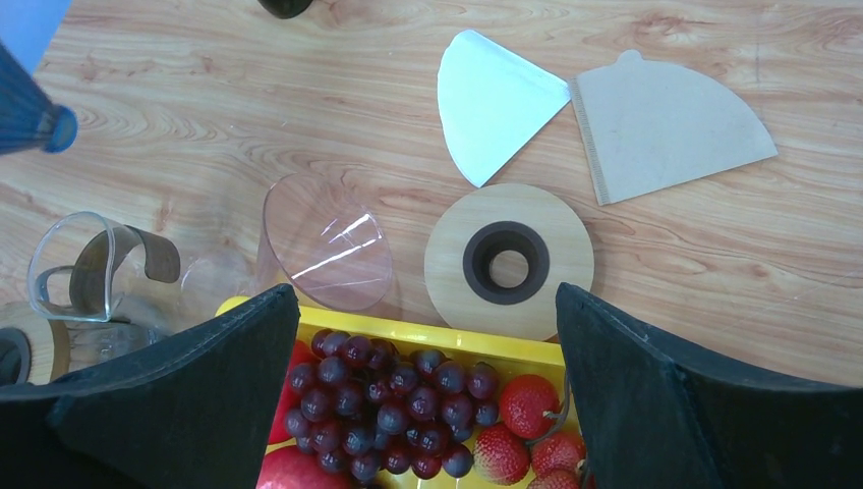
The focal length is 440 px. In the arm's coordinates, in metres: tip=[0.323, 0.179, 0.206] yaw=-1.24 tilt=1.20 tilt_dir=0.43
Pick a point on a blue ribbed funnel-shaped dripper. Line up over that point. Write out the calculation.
Blue ribbed funnel-shaped dripper: at (37, 122)
Going straight down, the gripper lands at: (475, 333)
Offset right in the image ≈ -0.214 m
Offset up in the image ≈ 0.106 m
Image right, in the arm's axes = (cos(yaw), sin(yaw)) = (cos(-1.24), sin(-1.24)) = (0.325, -0.946)
Image up, in the arm's axes = (-sin(yaw), cos(yaw)) = (0.946, 0.325)
Move = offset right × image right + offset up × image up = -0.214 × (0.325, -0.946) + 0.106 × (0.946, 0.325) = (0.031, 0.237) m
Target = tip + move = (0.323, 0.179) + (0.031, 0.237) = (0.354, 0.416) m
Length of the move = √(0.031² + 0.237²) = 0.239 m
Lined up to begin with (within 0.02 m)? 0.239 ≥ 0.02, so no
